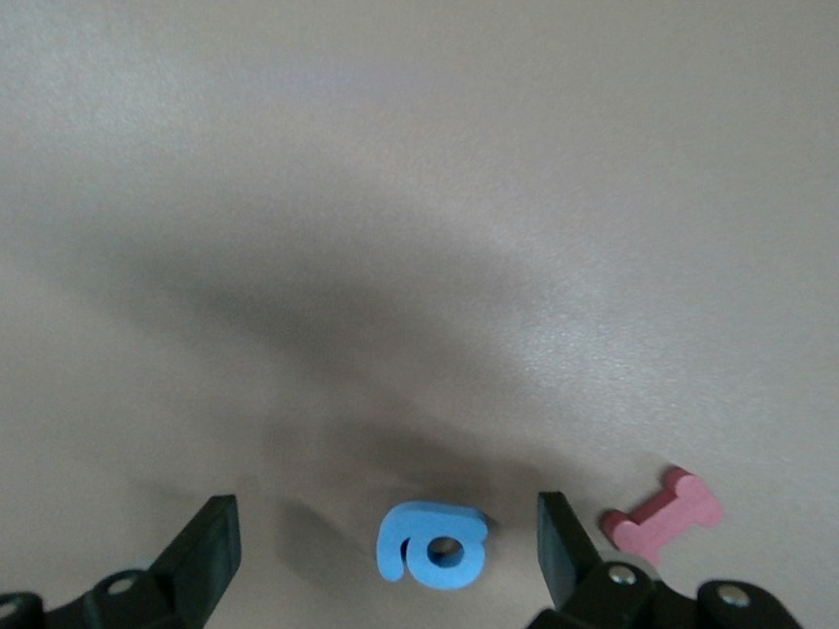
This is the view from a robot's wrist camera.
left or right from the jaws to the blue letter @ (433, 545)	right
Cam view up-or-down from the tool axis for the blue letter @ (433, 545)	down
